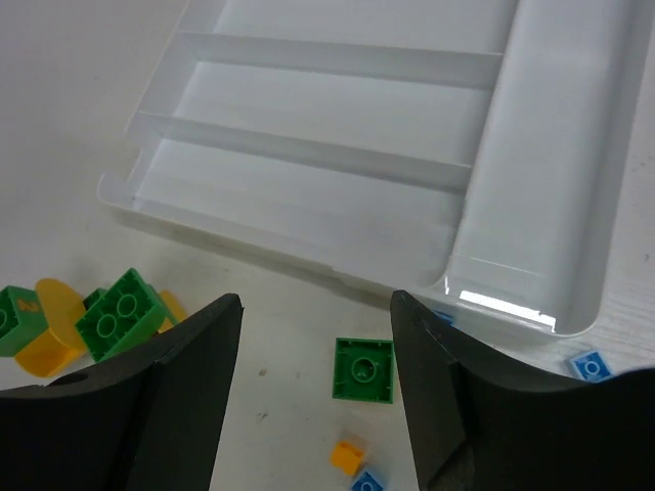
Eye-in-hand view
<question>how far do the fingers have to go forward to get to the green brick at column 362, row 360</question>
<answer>1.1 cm</answer>
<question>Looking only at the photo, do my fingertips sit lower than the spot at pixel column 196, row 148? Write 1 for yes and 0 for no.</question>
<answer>1</answer>
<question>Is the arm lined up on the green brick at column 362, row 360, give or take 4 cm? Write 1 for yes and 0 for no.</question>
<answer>0</answer>
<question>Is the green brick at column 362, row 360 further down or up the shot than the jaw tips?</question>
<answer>down</answer>
